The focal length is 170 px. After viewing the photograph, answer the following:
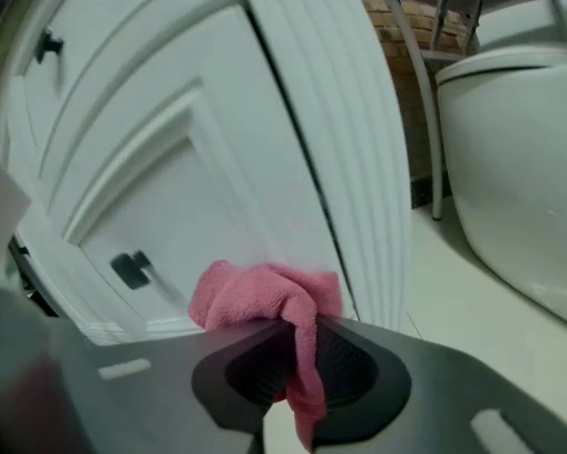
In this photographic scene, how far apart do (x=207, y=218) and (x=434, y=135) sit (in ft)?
1.857

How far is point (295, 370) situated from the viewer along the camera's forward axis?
92 millimetres

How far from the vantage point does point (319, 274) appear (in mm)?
106

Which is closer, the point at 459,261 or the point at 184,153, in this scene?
the point at 184,153

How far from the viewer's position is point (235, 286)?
0.324 feet

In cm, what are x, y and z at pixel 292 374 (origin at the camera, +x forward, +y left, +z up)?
(9.1, -0.3, -9.9)

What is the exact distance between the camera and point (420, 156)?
0.463m

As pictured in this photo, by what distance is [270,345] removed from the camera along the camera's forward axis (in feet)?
0.244

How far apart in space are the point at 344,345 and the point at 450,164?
48.3 cm

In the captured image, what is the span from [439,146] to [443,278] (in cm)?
37.1

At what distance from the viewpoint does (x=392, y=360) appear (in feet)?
0.147

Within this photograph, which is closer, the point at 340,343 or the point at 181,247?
the point at 340,343

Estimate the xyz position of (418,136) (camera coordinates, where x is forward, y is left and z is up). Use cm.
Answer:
(43.5, -45.6, 32.1)

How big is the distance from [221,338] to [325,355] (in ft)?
0.201

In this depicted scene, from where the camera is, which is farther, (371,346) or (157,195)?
(157,195)

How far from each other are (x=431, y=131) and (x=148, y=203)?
59.4 cm

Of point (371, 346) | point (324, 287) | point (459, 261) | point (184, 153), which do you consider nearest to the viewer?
point (371, 346)

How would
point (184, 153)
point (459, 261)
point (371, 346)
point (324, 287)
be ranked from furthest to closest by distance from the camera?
point (459, 261) → point (324, 287) → point (184, 153) → point (371, 346)

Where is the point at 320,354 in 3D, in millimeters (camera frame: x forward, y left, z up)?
(89, -22, -81)

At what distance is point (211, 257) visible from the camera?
0.350 feet

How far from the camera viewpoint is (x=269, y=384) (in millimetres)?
70

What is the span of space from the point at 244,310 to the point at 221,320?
16 millimetres

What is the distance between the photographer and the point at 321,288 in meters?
0.101
